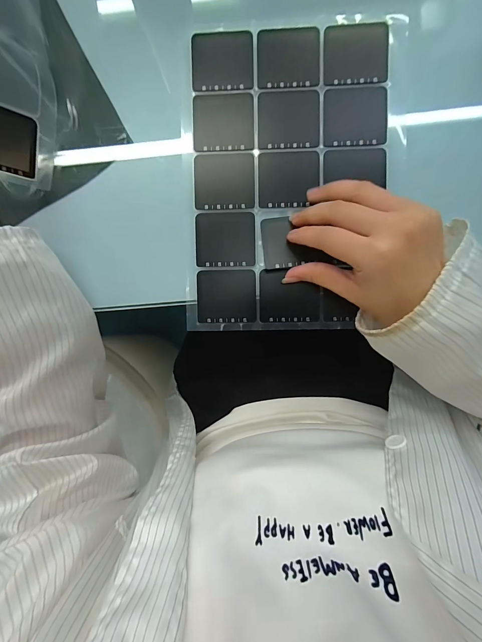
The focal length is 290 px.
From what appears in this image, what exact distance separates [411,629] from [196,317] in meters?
0.247

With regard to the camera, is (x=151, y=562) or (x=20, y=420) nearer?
(x=151, y=562)

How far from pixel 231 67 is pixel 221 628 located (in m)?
0.405

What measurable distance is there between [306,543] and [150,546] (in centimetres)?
10.8

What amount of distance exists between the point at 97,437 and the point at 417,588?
285 millimetres

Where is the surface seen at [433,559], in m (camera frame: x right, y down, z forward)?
(0.108, 0.134, 0.160)

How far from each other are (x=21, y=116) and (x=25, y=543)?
1.097 ft

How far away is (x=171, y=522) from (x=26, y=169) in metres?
0.321

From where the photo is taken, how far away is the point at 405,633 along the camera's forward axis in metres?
0.152

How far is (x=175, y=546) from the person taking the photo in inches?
7.35

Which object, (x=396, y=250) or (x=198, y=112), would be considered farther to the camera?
(x=198, y=112)

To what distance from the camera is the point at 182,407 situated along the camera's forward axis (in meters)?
0.401

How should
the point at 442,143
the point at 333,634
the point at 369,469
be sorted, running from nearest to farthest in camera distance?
the point at 333,634
the point at 369,469
the point at 442,143

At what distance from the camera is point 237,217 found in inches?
10.47

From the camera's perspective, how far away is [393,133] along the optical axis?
255 millimetres

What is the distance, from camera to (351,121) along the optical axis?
10.06 inches

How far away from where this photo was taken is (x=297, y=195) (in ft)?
0.857

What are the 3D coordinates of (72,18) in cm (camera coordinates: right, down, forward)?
(-18.2, -32.7, 30.7)

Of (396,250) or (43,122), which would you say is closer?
(396,250)

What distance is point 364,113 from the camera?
0.837ft

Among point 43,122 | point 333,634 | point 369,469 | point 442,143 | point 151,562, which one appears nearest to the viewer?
point 333,634

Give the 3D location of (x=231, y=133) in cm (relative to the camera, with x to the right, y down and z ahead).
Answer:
(-0.9, -17.2, 26.2)

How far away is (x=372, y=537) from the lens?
19.6 centimetres
